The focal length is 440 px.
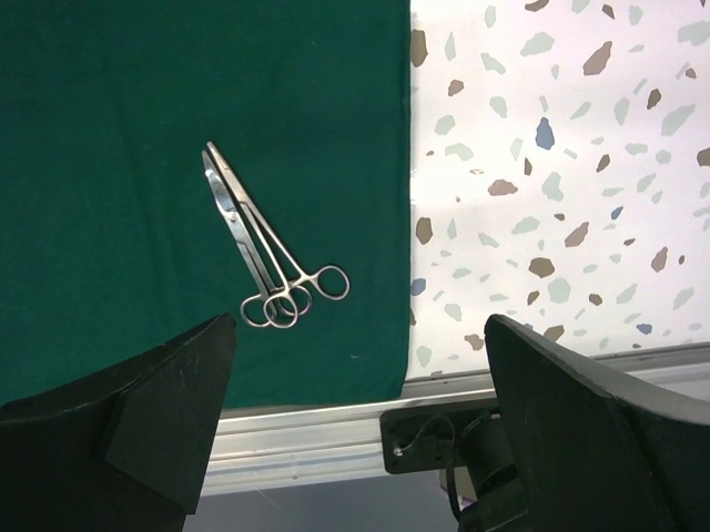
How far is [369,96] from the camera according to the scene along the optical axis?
0.27 m

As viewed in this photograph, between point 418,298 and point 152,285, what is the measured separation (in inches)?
7.81

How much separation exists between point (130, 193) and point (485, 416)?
0.33m

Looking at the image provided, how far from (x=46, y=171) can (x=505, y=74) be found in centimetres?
30.2

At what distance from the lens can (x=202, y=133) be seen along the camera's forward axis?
27.7 centimetres

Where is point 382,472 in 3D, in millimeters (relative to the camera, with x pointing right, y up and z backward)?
(17, -187, -407)

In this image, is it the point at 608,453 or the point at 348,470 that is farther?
the point at 348,470

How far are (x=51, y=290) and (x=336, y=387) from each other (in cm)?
22.7

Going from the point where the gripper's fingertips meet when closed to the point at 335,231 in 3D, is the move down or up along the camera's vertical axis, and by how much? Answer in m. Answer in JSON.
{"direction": "up", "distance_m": 0.047}

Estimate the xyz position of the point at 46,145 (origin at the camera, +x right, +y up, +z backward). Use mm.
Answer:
(-202, 81, -274)

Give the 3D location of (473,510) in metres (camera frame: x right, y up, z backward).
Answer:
(0.075, -0.163, -0.297)

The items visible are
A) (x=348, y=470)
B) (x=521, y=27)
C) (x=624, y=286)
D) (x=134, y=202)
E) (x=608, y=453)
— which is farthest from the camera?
(x=348, y=470)

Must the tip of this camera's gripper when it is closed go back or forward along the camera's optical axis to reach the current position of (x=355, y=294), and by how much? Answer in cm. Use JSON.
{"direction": "forward", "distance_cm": 18.1}

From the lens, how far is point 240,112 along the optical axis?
0.897 feet

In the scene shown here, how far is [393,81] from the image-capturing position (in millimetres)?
270

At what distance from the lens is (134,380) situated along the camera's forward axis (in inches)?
3.46

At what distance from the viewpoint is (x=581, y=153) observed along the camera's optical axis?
298 millimetres

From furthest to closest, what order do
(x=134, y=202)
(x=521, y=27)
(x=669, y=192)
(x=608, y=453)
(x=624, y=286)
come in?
(x=624, y=286)
(x=669, y=192)
(x=134, y=202)
(x=521, y=27)
(x=608, y=453)

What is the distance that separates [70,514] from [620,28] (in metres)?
0.34

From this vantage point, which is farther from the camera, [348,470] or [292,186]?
[348,470]

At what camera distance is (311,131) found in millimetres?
281

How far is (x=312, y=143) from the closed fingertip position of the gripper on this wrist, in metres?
0.17

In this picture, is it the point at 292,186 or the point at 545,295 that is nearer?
the point at 292,186

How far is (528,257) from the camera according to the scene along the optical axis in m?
0.33

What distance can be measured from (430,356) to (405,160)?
16.3 cm

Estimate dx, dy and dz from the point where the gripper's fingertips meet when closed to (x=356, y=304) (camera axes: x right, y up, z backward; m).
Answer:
(-0.004, -0.006, -0.184)

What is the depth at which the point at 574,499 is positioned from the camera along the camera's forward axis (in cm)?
8.8
